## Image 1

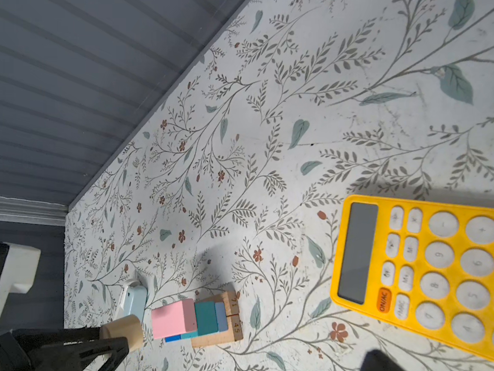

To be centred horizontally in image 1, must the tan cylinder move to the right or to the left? right
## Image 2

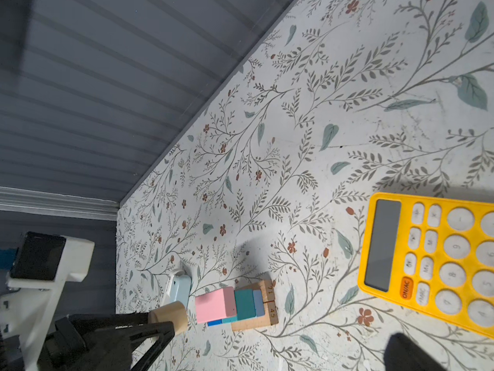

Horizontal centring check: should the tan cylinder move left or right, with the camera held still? right
